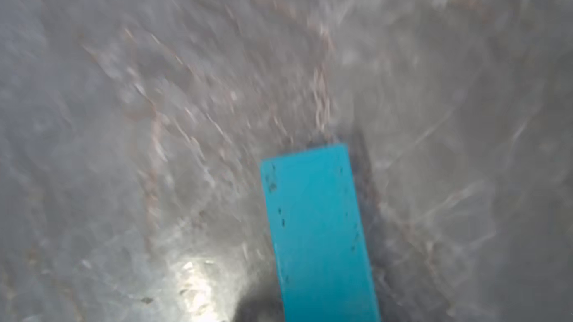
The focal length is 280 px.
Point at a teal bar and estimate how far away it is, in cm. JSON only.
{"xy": [332, 318], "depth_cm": 7.8}
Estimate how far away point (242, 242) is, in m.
0.099
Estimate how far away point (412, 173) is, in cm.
9.6
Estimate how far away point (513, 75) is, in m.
0.095
